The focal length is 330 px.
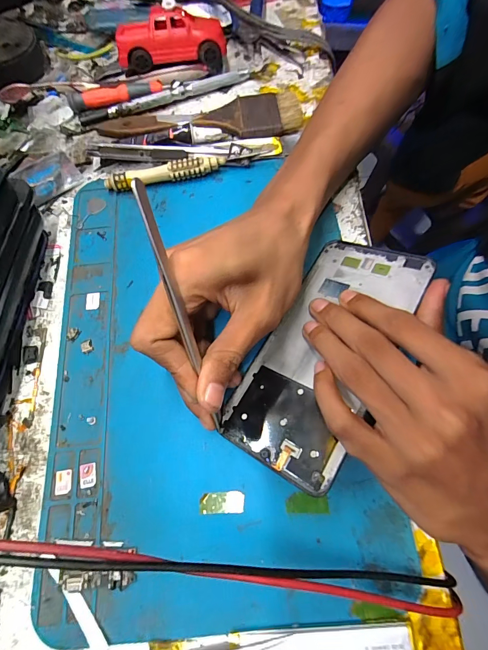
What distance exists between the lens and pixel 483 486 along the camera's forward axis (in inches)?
5.83

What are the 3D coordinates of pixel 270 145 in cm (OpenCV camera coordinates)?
(2.2, -14.7, 26.9)

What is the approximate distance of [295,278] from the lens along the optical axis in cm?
18.6

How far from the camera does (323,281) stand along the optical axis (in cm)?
21.9

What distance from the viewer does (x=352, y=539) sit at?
6.79 inches

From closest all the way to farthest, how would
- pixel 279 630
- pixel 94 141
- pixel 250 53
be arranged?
pixel 279 630, pixel 94 141, pixel 250 53

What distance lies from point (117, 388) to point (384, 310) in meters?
0.165

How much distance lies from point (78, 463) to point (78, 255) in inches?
5.68

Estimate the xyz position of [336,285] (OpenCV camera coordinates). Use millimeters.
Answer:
(60, -25, 214)

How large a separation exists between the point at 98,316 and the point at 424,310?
0.204 meters

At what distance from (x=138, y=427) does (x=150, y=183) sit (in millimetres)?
185

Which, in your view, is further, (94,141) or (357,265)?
(94,141)

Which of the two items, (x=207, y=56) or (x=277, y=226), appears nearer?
(x=277, y=226)

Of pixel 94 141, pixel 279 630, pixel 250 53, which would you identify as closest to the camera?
pixel 279 630

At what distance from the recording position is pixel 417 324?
162 mm

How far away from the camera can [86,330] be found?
0.723 feet

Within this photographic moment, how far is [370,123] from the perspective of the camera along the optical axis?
221 mm

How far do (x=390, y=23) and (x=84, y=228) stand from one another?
0.869ft

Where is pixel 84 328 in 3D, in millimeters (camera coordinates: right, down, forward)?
(-108, 2, 221)

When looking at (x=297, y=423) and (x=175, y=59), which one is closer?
(x=297, y=423)

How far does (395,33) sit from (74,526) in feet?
1.224

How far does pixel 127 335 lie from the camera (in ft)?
0.713

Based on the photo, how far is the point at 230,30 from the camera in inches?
12.56
